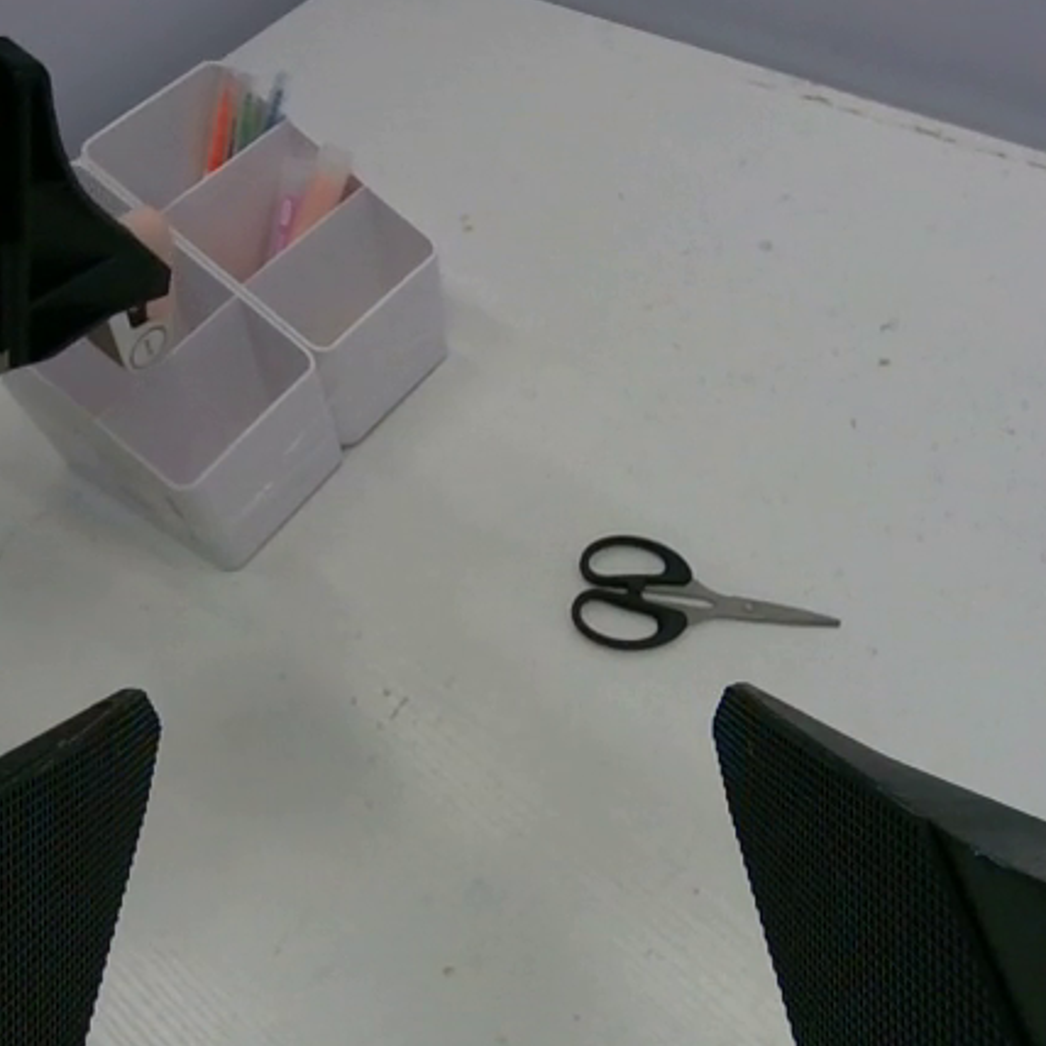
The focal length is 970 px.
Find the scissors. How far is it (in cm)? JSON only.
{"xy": [663, 597], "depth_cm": 43.9}
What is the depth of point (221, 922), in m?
0.39
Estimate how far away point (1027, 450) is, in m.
0.46
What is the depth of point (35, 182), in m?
0.29
